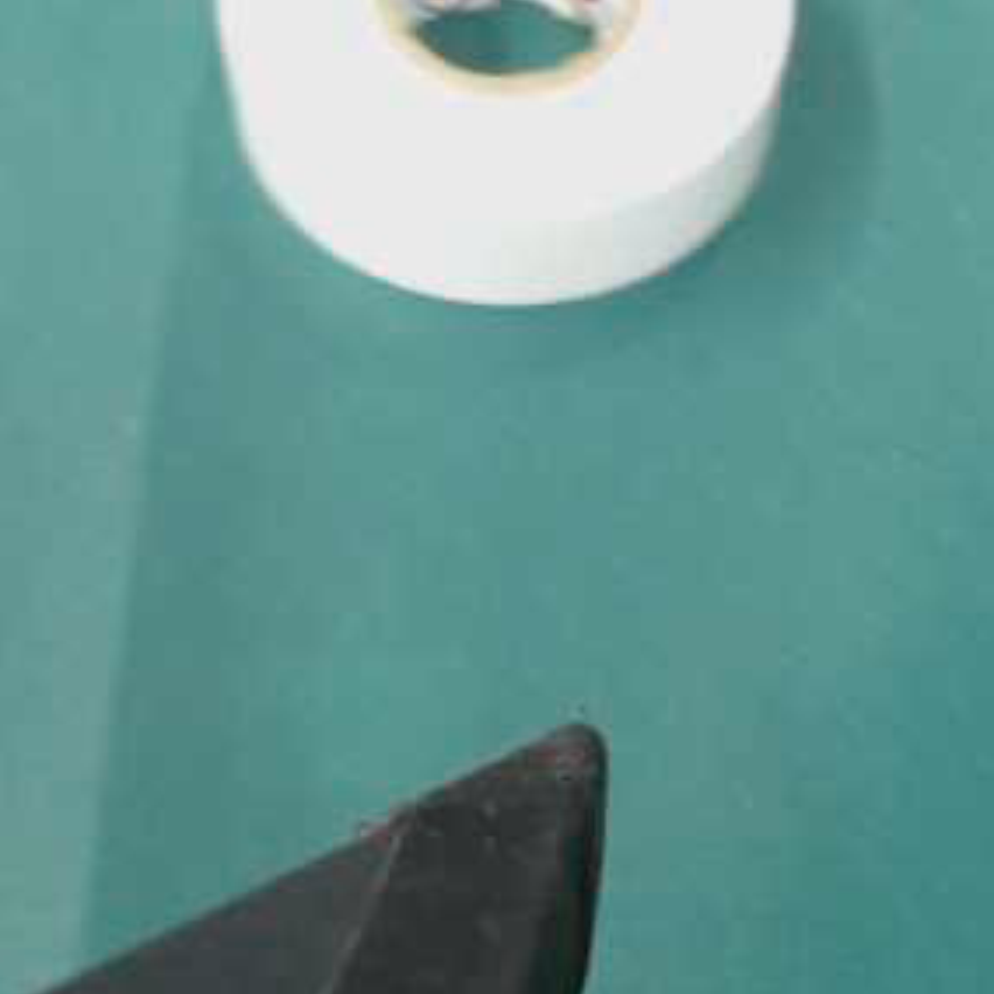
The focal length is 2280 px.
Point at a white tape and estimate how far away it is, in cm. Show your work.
Position in the image: (568, 180)
Edges: (229, 66), (785, 66)
Size in pixels = 785 - 229 = 556 px
Actual size ≈ 7.3 cm
Distance from the camera = focal length · actual size / size in pixels = 2280 · 7.3 / 556 = 29.9 cm
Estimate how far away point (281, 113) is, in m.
0.295
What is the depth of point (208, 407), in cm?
29.4
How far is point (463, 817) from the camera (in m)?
0.128
